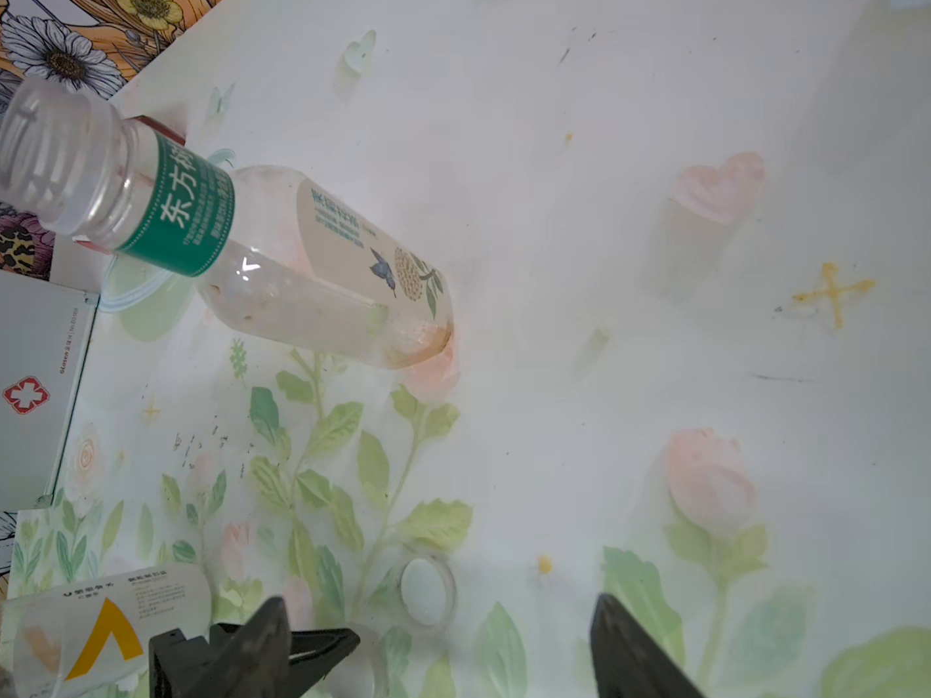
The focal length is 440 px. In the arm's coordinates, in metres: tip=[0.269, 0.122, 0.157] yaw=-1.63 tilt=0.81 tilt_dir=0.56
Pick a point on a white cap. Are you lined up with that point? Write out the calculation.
White cap: pixel (58, 141)
Going straight down, the gripper lands at: (595, 518)
Error right in the image ≈ -0.092 m
Error up in the image ≈ 0.108 m
Image right, in the arm's axes = (cos(yaw), sin(yaw)) = (cos(-1.63), sin(-1.63)) = (-0.059, -0.998)
Image up, in the arm's axes = (-sin(yaw), cos(yaw)) = (0.998, -0.059)
Move = error right × image right + error up × image up = -0.092 × (-0.059, -0.998) + 0.108 × (0.998, -0.059) = (0.113, 0.085) m
New position = tip + move = (0.269, 0.122) + (0.113, 0.085) = (0.382, 0.207) m
Distance to move = √(0.113² + 0.085²) = 0.141 m
Lined up (within 0.02 m)? 0.141 ≥ 0.02, so no
